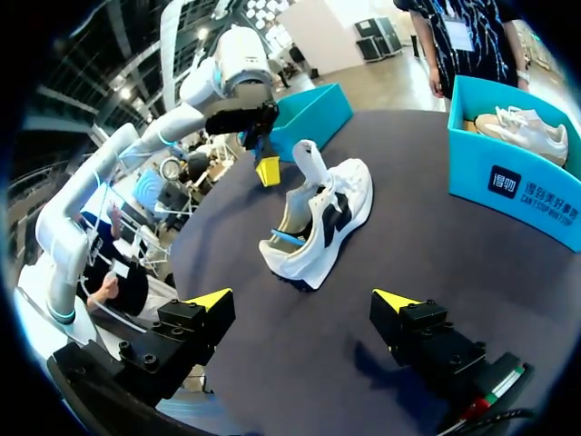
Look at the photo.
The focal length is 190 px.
camera distance the point at (164, 173) minus the point at (333, 297) (meters): 2.23
the point at (140, 256) farther than the point at (373, 117) by (meters): 2.04
the point at (274, 204) z-depth (meters): 0.54
lens-to-point at (195, 78) distance (meters): 0.27
the point at (244, 94) depth (meters): 0.24
spatial distance the point at (373, 117) to the point at (244, 94) (meters): 0.48
distance the point at (274, 204) to the point at (333, 297) (meters): 0.33
